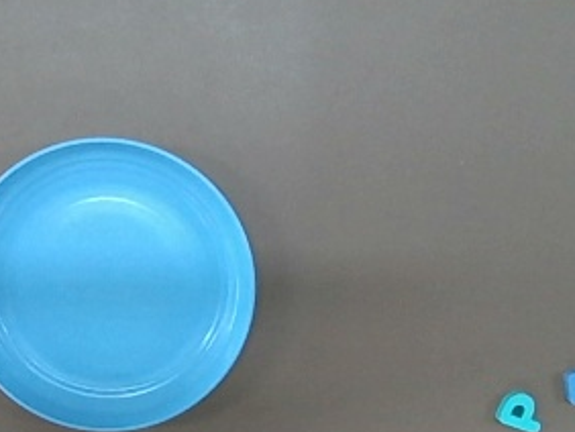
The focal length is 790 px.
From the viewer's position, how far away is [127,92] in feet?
1.705

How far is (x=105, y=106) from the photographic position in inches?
20.41

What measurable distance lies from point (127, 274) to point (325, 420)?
0.176m

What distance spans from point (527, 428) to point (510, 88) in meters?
0.237

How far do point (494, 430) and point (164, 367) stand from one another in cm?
24.2

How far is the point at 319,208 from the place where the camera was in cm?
54.6

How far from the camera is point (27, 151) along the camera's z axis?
514 millimetres

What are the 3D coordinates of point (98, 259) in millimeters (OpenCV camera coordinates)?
(-127, 29, 521)

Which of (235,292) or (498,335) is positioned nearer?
(235,292)

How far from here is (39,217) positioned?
512mm

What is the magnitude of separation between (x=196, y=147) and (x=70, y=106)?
0.087 m

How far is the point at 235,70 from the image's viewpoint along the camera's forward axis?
52.9 cm

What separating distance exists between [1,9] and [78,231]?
15.1 centimetres

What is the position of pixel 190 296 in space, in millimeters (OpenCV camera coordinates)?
(-66, 54, 530)

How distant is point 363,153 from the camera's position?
547 millimetres

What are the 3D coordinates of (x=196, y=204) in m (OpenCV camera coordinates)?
(-0.060, -0.007, 0.521)

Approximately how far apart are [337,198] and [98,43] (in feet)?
0.614

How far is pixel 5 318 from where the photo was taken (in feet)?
1.677

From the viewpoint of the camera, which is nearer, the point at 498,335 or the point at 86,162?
the point at 86,162

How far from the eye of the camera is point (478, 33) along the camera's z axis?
54.9cm
